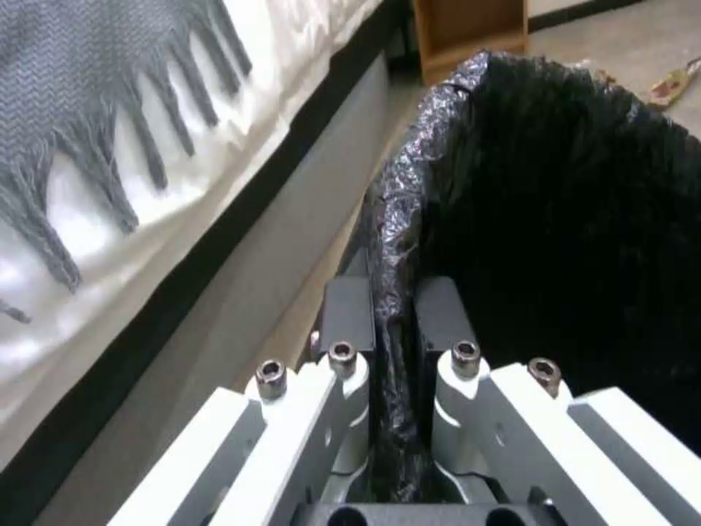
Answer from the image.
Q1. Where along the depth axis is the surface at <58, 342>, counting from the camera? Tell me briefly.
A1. Somewhere near 13.2 in.

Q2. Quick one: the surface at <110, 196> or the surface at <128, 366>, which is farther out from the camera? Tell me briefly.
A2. The farther one is the surface at <128, 366>.

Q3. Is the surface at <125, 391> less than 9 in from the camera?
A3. No.

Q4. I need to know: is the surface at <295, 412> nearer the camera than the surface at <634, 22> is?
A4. Yes.

